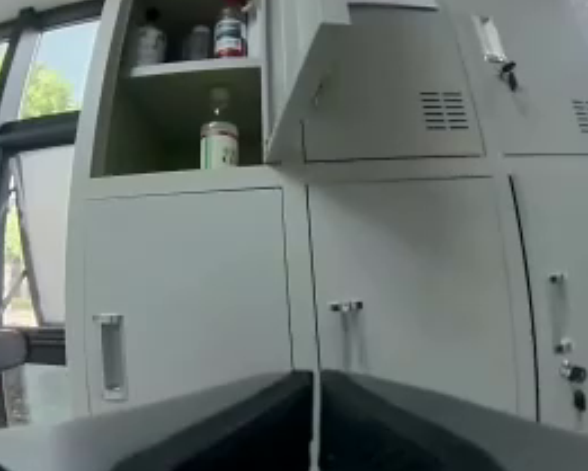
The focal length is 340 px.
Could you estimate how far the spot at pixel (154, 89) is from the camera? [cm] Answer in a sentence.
In camera coordinates, the spot at pixel (154, 89) has a depth of 53.8 centimeters.
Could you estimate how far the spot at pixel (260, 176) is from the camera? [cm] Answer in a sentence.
In camera coordinates, the spot at pixel (260, 176) has a depth of 42.4 centimeters.
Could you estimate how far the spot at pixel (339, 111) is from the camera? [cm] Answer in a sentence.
In camera coordinates, the spot at pixel (339, 111) has a depth of 43.8 centimeters.
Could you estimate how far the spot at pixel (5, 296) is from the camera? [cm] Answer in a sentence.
In camera coordinates, the spot at pixel (5, 296) has a depth of 121.2 centimeters.
